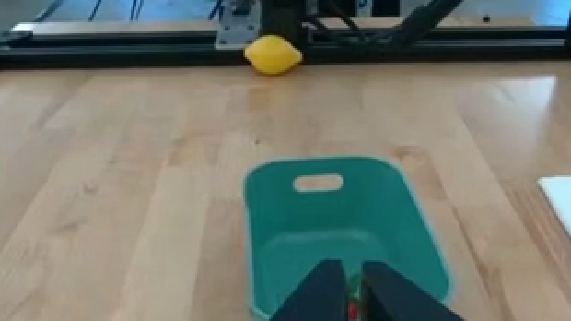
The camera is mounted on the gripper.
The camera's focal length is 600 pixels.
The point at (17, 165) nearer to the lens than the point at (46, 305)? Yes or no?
no
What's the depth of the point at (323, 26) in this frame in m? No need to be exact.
0.71
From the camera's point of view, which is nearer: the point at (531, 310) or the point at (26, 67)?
point at (531, 310)
